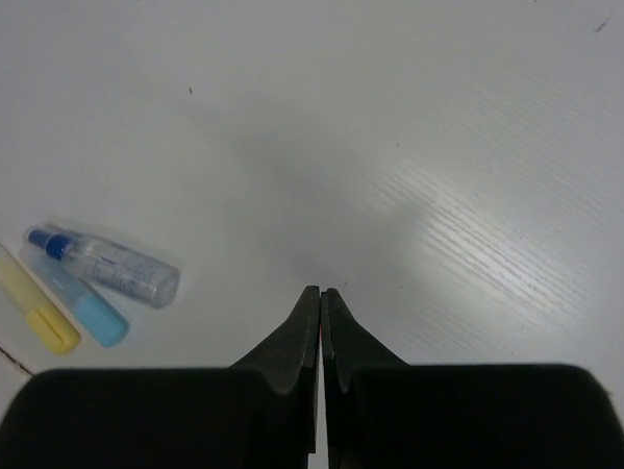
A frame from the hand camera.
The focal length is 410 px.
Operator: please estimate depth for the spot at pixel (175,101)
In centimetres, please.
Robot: 33 centimetres from the camera.
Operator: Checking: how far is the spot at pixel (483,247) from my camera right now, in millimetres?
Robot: Approximately 284 millimetres.
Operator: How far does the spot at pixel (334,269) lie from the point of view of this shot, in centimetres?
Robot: 31 centimetres or so.
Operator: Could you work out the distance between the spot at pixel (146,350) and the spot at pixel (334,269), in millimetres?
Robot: It comes to 176 millimetres.
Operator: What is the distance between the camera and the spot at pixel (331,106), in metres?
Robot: Maybe 0.30 metres.
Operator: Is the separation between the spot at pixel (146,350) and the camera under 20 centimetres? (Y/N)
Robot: N
